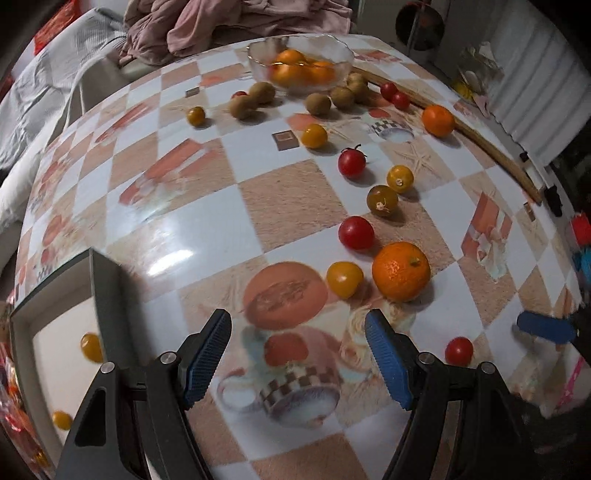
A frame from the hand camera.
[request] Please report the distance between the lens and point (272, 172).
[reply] Roughly 17 cm.
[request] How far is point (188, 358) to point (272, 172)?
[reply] Roughly 14 cm.
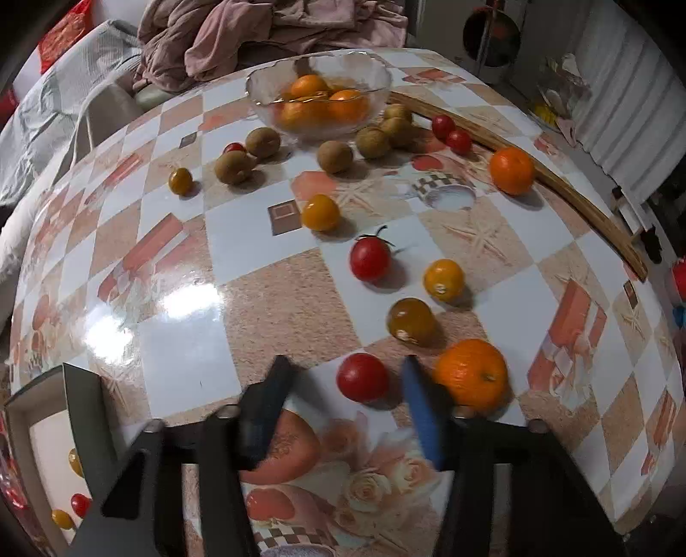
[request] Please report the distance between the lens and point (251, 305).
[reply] Roughly 14 cm.
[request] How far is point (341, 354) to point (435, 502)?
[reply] Roughly 9 cm.
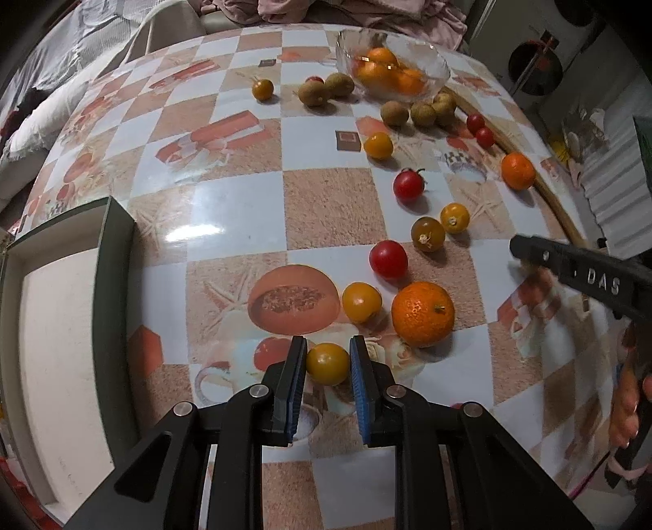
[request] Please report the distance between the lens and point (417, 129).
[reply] Roughly 20 cm.
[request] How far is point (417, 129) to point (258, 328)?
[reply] Roughly 22 cm.
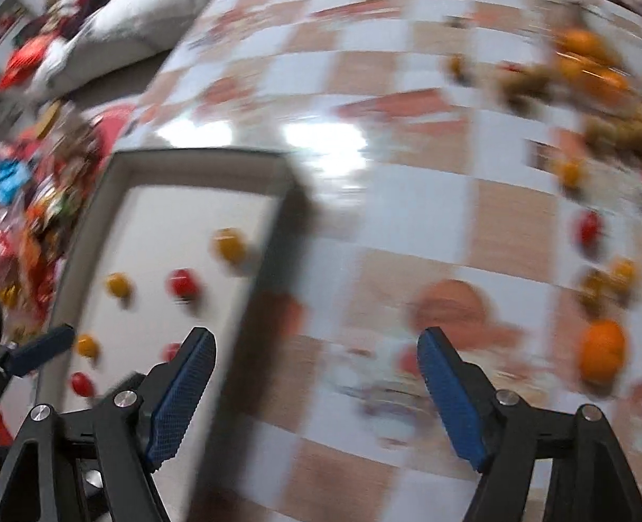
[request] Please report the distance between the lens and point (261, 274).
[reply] Roughly 20 cm.
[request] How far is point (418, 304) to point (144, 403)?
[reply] Roughly 16 cm.
